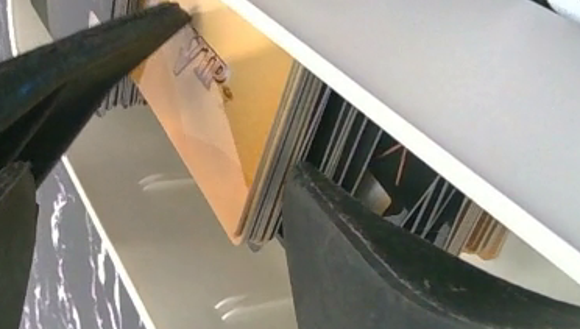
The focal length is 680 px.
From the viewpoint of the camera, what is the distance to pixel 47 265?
0.567m

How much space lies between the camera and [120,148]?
24.3 cm

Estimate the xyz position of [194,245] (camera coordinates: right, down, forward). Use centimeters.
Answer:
(-3.1, 2.5, 21.5)

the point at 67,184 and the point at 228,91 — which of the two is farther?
the point at 67,184

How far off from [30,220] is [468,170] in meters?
0.086

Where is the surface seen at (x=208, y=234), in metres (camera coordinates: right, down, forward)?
(-0.027, 0.022, 0.220)

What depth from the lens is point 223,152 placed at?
16.3 centimetres

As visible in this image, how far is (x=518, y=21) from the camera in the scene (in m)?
0.151

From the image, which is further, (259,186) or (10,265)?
(259,186)

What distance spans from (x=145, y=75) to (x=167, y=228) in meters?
0.051

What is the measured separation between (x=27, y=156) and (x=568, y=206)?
128 mm

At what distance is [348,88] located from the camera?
4.37 inches

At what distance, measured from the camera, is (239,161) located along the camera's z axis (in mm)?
157

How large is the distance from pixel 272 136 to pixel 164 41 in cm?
4.6

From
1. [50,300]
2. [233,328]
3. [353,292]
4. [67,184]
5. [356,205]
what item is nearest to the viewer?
[353,292]

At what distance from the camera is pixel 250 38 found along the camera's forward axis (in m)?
0.147

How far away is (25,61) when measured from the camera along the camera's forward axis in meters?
0.140

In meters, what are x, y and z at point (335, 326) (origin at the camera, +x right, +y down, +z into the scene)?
(0.006, 0.024, 0.109)

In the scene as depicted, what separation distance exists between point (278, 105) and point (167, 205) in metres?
0.096

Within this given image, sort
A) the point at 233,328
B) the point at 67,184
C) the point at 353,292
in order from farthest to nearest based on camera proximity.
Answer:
the point at 67,184 > the point at 233,328 > the point at 353,292

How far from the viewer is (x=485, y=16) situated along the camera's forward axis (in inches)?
5.87

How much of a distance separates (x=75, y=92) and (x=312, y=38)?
2.78 inches

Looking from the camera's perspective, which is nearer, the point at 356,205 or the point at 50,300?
the point at 356,205
